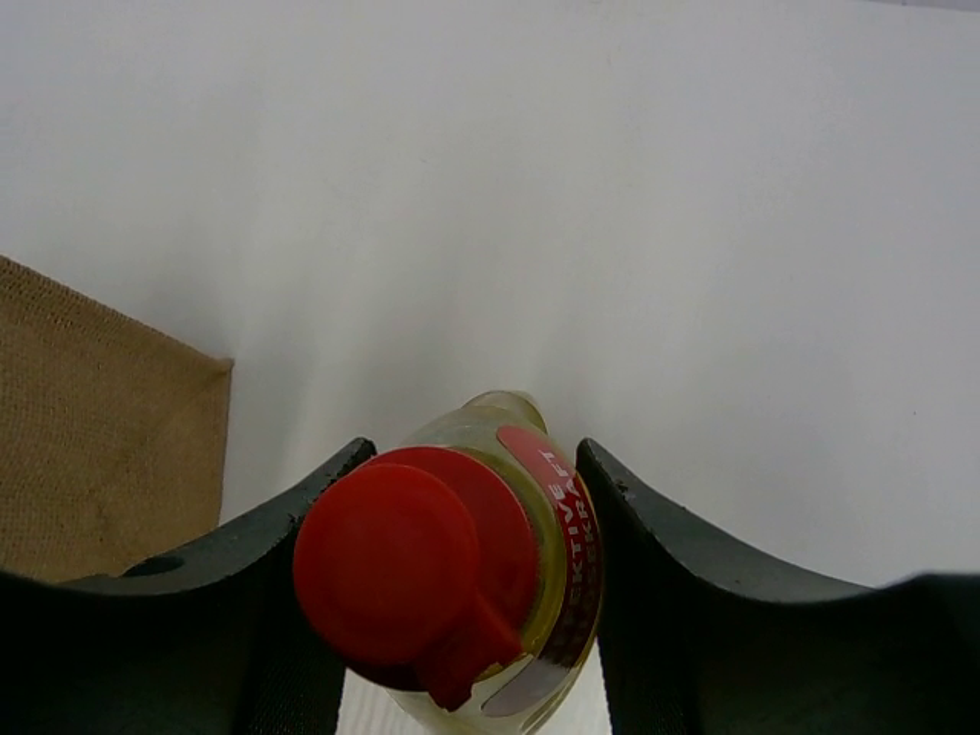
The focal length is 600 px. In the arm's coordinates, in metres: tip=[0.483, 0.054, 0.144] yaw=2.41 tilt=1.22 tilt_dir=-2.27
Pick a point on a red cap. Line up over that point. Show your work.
Red cap: pixel (414, 581)
Going straight down, the gripper lands at: (502, 512)
Gap right in the picture ≈ 0.000 m
Gap up in the picture ≈ -0.031 m
Picture right, in the arm's axes = (cos(yaw), sin(yaw)) = (cos(2.41), sin(2.41)) = (-0.744, 0.668)
Picture up, in the arm's axes = (-sin(yaw), cos(yaw)) = (-0.668, -0.744)
Move = gap right * picture right + gap up * picture up = 0.000 * (-0.744, 0.668) + (-0.031) * (-0.668, -0.744) = (0.021, 0.023) m
Goal = tip + move = (0.483, 0.054) + (0.021, 0.023) = (0.504, 0.077) m
Distance to move = sqrt(0.021^2 + 0.023^2) = 0.031 m
Lined up to begin with (within 0.02 m)? 0.031 >= 0.02, so no
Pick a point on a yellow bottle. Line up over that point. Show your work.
Yellow bottle: pixel (447, 565)
Going straight down, the gripper lands at: (502, 512)
Gap right in the picture ≈ 0.005 m, ignoring height (the point only appears left of the landing spot because of the viewpoint)
Gap up in the picture ≈ -0.029 m
Picture right, in the arm's axes = (cos(yaw), sin(yaw)) = (cos(2.41), sin(2.41)) = (-0.744, 0.668)
Picture up, in the arm's axes = (-sin(yaw), cos(yaw)) = (-0.668, -0.744)
Move = gap right * picture right + gap up * picture up = 0.005 * (-0.744, 0.668) + (-0.029) * (-0.668, -0.744) = (0.016, 0.025) m
Goal = tip + move = (0.483, 0.054) + (0.016, 0.025) = (0.499, 0.079) m
Distance to move = sqrt(0.016^2 + 0.025^2) = 0.030 m
Lined up to begin with (within 0.02 m)? 0.030 >= 0.02, so no
